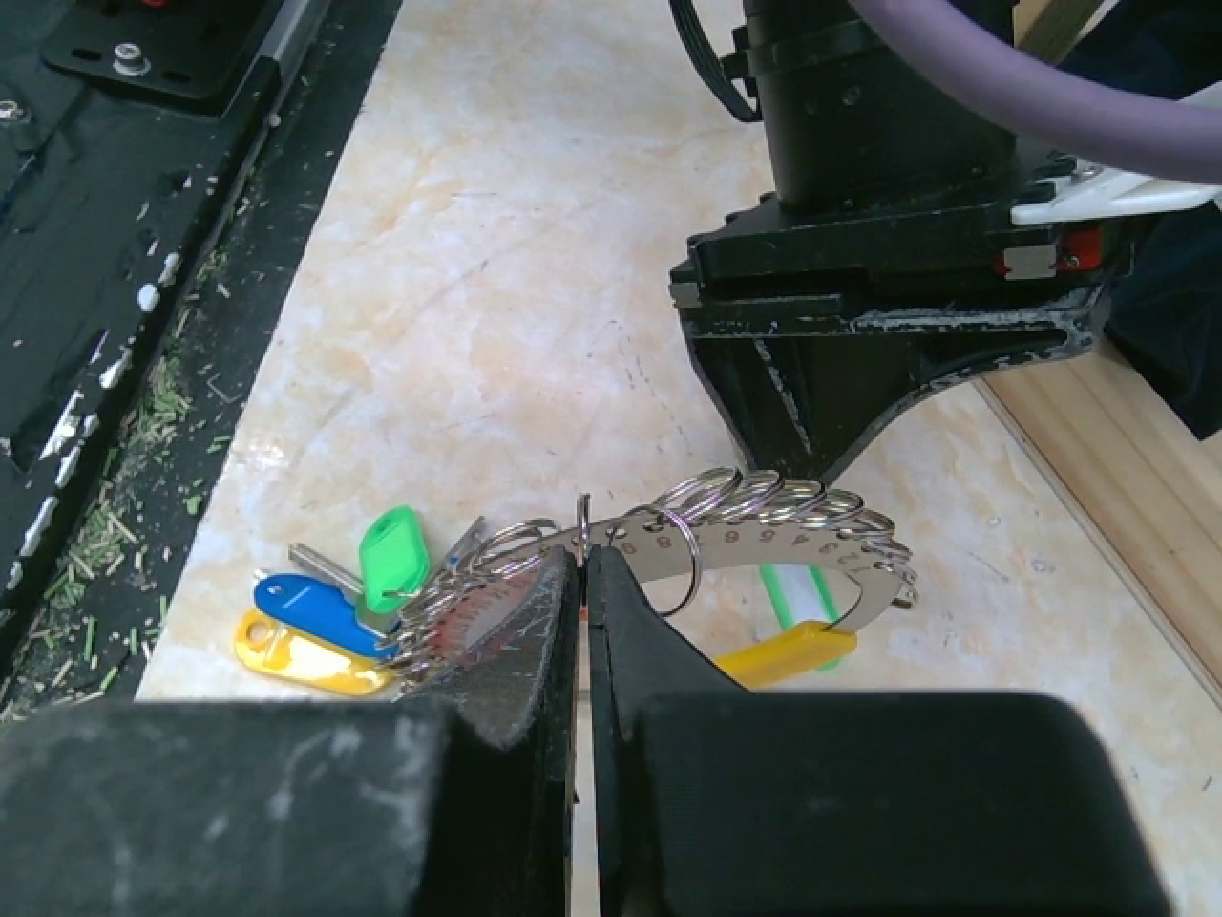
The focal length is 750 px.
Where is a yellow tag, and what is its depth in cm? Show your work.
Pixel: (270, 648)
Edge pixels: (237, 633), (372, 691)
Apparent size = √((372 - 237)² + (691 - 633)²) = 147 px
True size ≈ 4.3 cm
Depth = focal length × true size / apparent size = 750 × 4.3 / 147 = 21.9 cm
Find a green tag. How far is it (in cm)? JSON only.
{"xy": [392, 545], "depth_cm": 22.6}
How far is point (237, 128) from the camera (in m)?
0.32
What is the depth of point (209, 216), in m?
0.30
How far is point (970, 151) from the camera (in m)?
0.16
